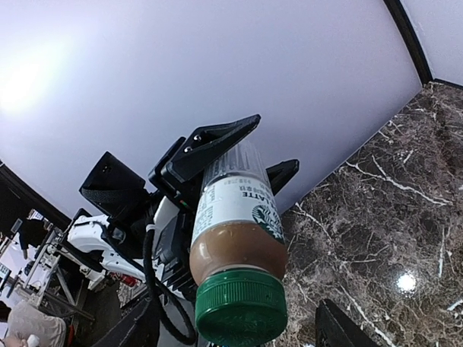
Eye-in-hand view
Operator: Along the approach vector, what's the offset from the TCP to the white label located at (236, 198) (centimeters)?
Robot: Around 6.5 cm to go.
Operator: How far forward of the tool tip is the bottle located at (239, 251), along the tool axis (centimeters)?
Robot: 2.9 cm.
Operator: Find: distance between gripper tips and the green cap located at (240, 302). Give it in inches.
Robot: 0.2 in.
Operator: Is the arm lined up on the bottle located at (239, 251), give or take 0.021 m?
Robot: yes
